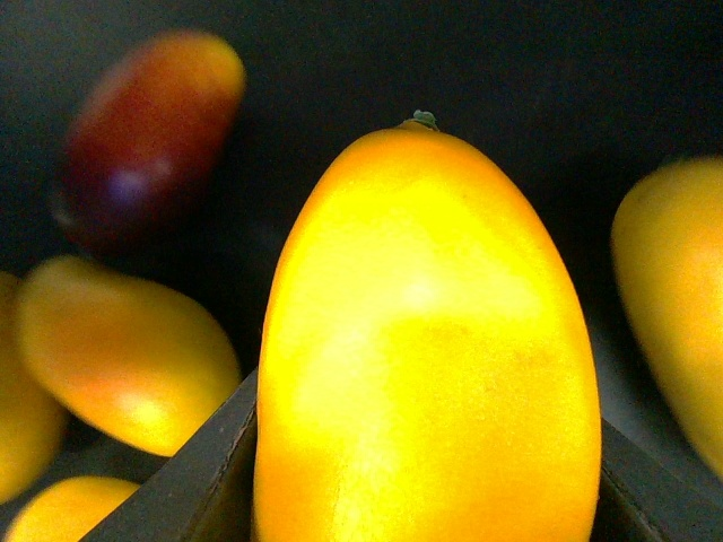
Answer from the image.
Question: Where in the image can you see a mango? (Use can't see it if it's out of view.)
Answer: column 420, row 317

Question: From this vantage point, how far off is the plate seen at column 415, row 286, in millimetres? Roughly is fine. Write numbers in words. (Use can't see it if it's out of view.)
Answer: can't see it

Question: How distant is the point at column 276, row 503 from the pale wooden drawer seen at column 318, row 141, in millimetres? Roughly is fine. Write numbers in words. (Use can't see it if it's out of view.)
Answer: can't see it

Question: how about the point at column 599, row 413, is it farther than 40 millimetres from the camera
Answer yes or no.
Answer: yes

